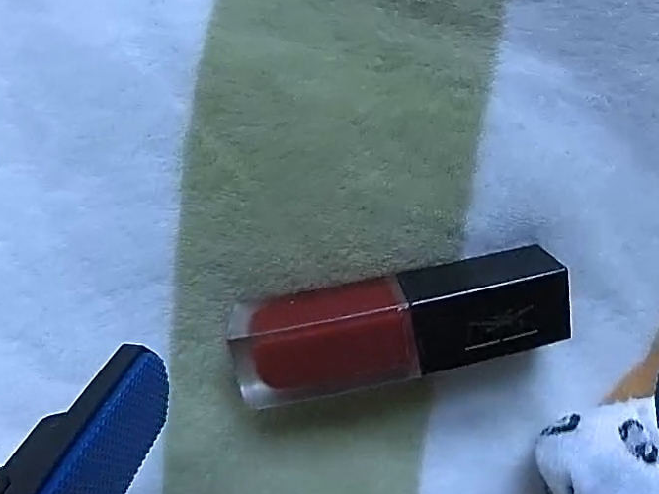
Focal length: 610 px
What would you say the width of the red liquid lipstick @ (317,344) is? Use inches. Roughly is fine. about 1 inch
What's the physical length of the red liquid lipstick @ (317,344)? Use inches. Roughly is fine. about 3 inches
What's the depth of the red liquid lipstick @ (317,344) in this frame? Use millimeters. about 135 millimeters
